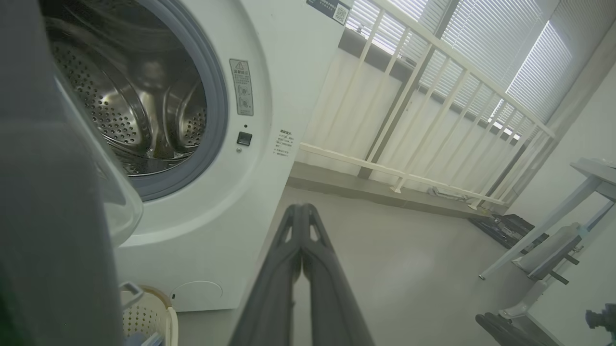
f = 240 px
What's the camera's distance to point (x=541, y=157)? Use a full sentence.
From where the picture was taken, point (x=541, y=157) is about 6.3 feet away.
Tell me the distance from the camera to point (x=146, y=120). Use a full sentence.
As far as I can tell, point (x=146, y=120) is 2.0 feet from the camera.
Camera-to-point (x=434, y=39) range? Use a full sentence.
Point (x=434, y=39) has a depth from the camera of 3.9 feet.
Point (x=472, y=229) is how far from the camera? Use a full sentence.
Point (x=472, y=229) lies at roughly 5.6 feet from the camera.
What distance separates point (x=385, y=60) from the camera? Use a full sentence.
The estimated depth of point (x=385, y=60) from the camera is 4.1 feet.
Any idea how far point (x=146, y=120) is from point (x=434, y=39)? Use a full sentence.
The distance separating point (x=146, y=120) and point (x=434, y=39) is roughly 4.3 feet.
